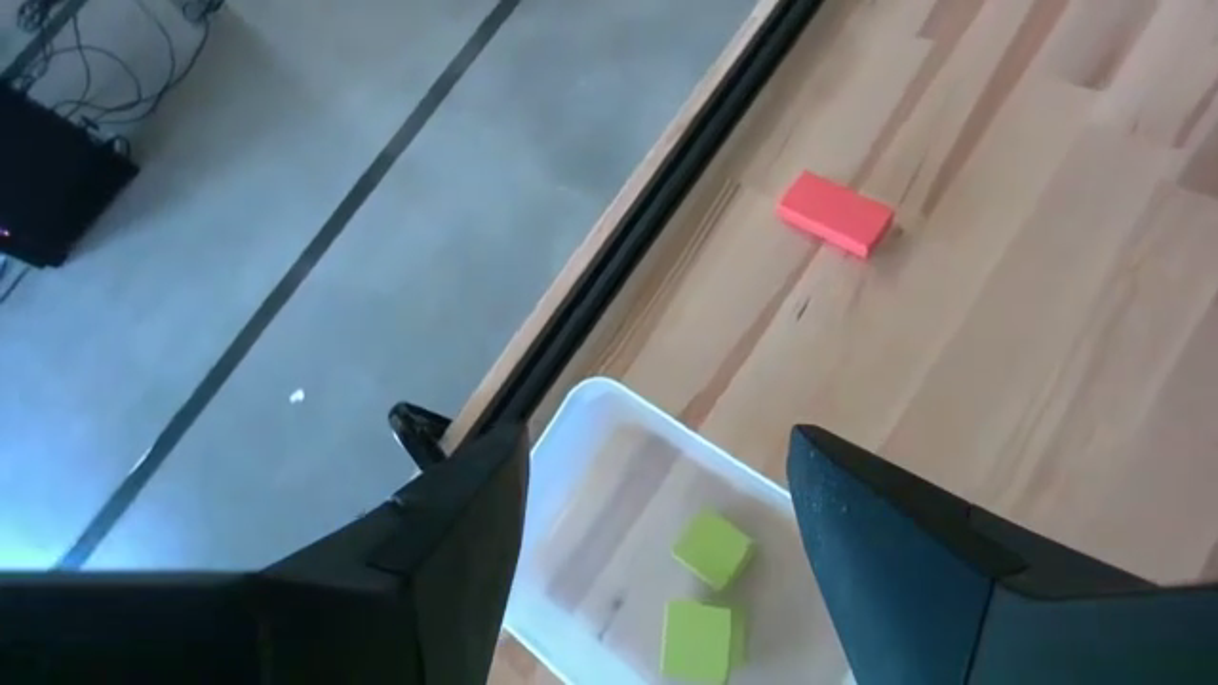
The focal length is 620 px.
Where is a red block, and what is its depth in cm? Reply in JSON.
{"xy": [826, 210], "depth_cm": 36.8}
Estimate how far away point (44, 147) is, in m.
1.957
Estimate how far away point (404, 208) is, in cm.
169.2
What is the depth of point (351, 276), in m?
1.664
